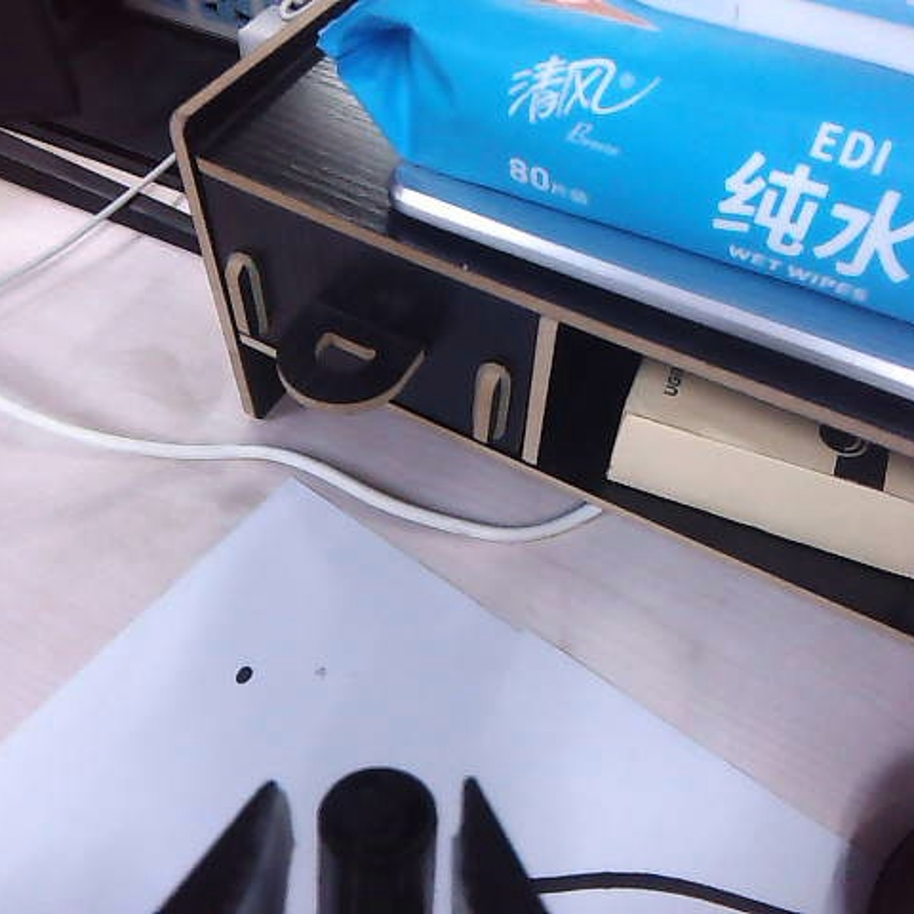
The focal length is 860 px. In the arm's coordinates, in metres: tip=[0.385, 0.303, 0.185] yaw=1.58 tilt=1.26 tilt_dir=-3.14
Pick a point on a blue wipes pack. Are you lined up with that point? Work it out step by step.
Blue wipes pack: at (871, 185)
Spot straight below the gripper: (383, 821)
Error right in the picture ~ 0.081 m
Error up in the picture ~ 0.108 m
Picture right, in the arm's axes = (cos(yaw), sin(yaw)) = (cos(1.58), sin(1.58)) = (-0.009, 1.000)
Picture up, in the arm's axes = (-sin(yaw), cos(yaw)) = (-1.000, -0.009)
Move = error right * picture right + error up * picture up = 0.081 * (-0.009, 1.000) + 0.108 * (-1.000, -0.009) = (-0.109, 0.080) m
Target = tip + move = (0.385, 0.303) + (-0.109, 0.080) = (0.276, 0.383) m
Length of the move = sqrt((-0.109)**2 + 0.080**2) = 0.135 m
Lined up (within 0.02 m)? 0.135 >= 0.02, so no
